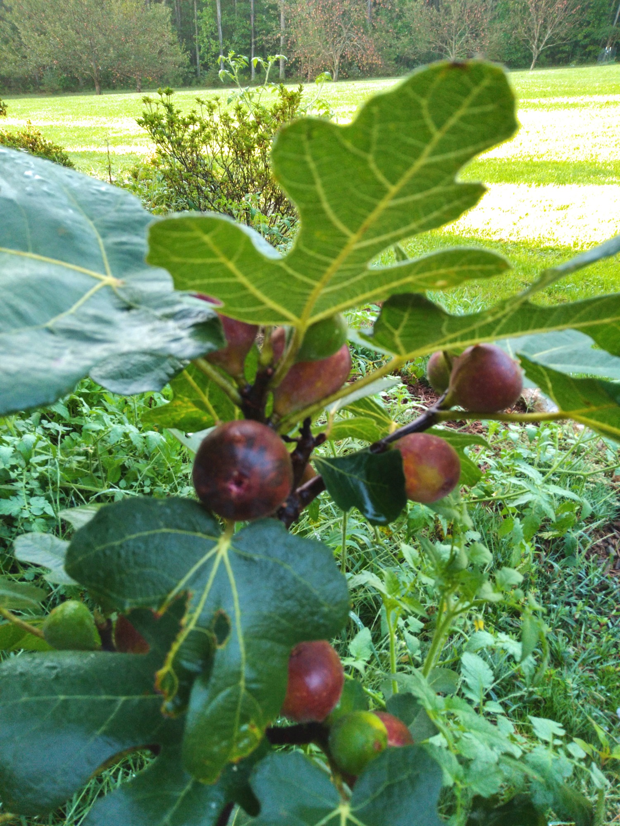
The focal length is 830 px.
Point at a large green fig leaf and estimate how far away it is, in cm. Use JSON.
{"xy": [354, 203], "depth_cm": 30.1}
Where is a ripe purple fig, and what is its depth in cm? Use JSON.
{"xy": [242, 471], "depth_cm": 35.9}
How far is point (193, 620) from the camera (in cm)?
36.4
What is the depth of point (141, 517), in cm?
37.4
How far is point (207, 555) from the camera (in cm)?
37.8
